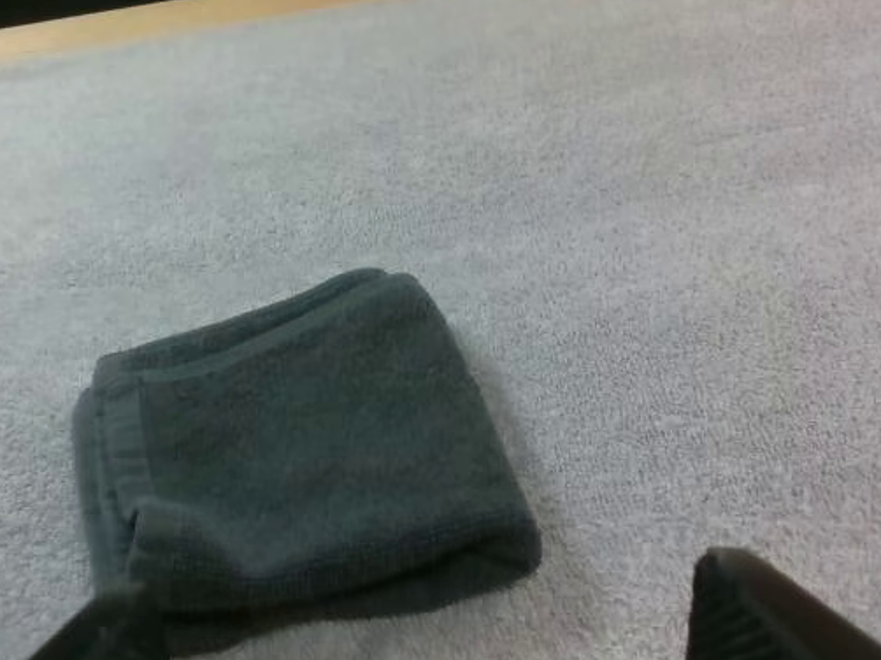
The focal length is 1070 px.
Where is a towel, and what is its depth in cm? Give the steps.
Position in the image: (293, 460)
Endpoints: (89, 545), (484, 408)
Span in pixels = √((484 - 89)² + (545 - 408)²) = 418 px
Real span ≈ 15.5 cm
Distance from the camera = focal length × real span / span in pixels = 1070 × 15.5 / 418 = 39.7 cm
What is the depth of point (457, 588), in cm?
37.0
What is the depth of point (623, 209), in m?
0.50
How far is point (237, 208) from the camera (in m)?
0.54
